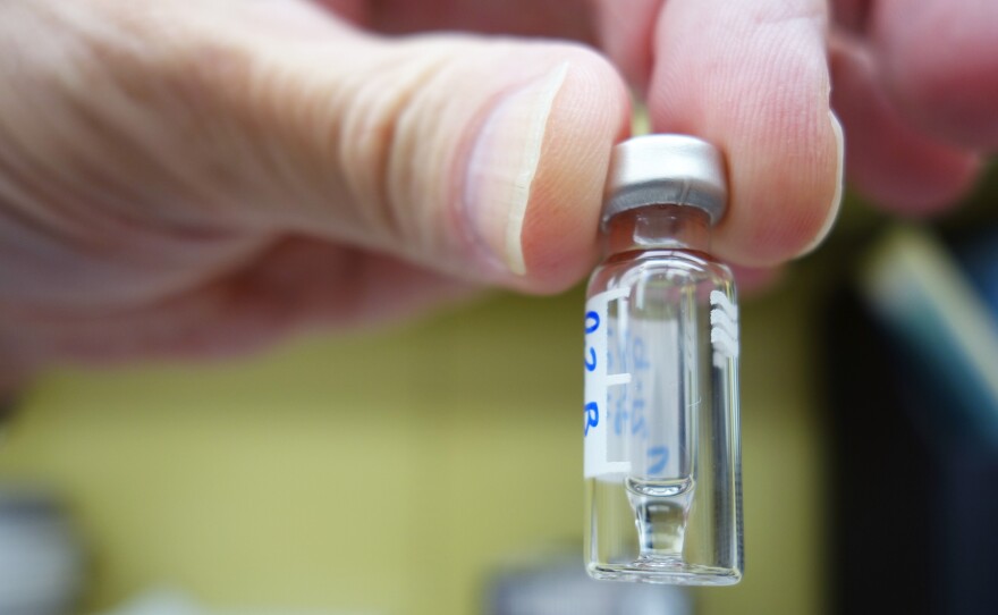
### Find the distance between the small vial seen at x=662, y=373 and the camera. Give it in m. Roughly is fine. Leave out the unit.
0.11

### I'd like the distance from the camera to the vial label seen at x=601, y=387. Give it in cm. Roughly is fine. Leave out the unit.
10

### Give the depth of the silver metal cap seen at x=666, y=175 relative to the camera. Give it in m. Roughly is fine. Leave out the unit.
0.10

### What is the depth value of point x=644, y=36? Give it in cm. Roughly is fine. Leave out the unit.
12

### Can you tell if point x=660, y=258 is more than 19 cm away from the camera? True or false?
false

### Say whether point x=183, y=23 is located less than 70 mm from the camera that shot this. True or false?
false

